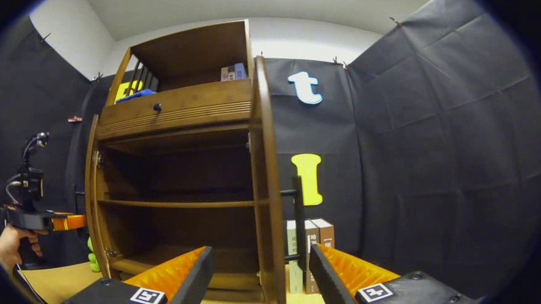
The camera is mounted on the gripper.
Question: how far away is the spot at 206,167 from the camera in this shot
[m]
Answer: I'd say 0.778 m.

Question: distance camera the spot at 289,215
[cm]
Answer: Somewhere near 105.4 cm.

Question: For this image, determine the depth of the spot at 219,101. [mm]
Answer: The spot at 219,101 sits about 541 mm away.

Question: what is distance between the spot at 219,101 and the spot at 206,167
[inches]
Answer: roughly 14.0 in

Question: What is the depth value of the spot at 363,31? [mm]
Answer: Estimated at 2091 mm.

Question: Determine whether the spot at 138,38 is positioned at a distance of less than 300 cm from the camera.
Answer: yes

